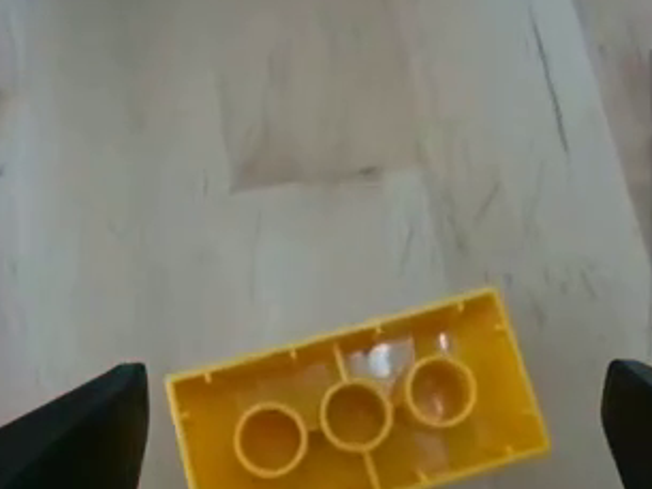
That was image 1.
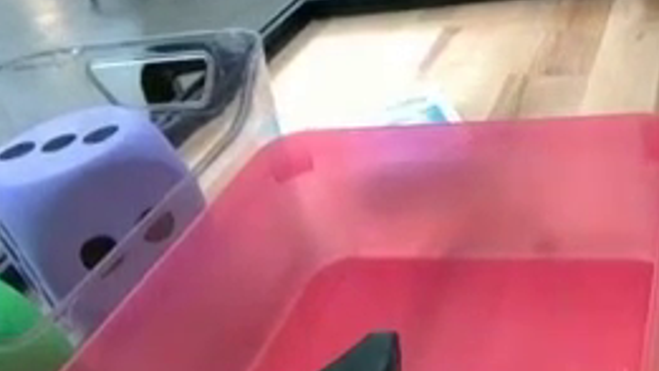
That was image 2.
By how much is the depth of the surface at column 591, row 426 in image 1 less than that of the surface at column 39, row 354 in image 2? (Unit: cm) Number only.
14.5
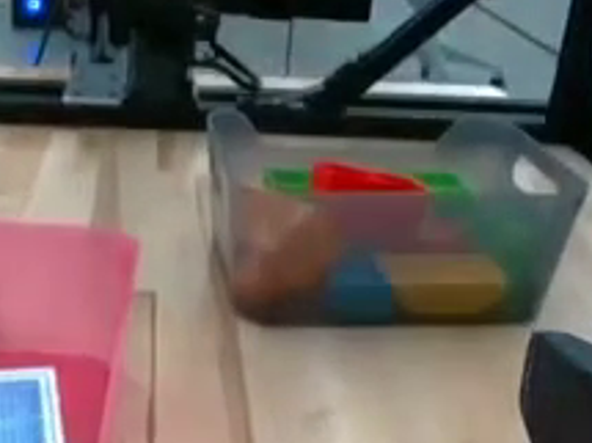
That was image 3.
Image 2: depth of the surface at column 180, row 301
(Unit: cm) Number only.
32.5
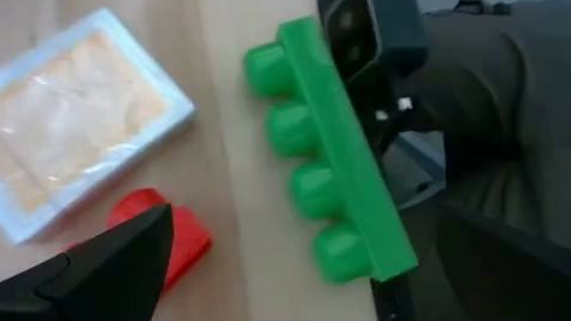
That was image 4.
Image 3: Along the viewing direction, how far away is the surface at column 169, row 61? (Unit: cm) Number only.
75.2
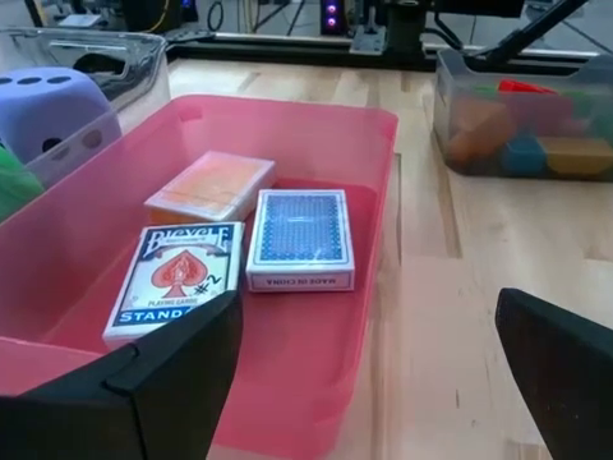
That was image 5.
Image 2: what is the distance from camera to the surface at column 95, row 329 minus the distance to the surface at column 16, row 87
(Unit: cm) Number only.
-14.8
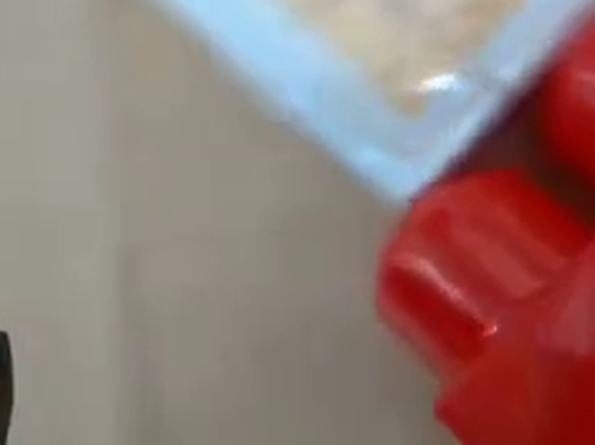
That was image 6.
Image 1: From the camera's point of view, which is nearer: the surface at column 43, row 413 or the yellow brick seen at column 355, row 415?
surface at column 43, row 413
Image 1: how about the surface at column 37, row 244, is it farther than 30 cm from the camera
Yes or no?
No
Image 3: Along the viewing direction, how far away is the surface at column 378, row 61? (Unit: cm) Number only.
77.0
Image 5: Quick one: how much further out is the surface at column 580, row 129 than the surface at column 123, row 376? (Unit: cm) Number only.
26.9
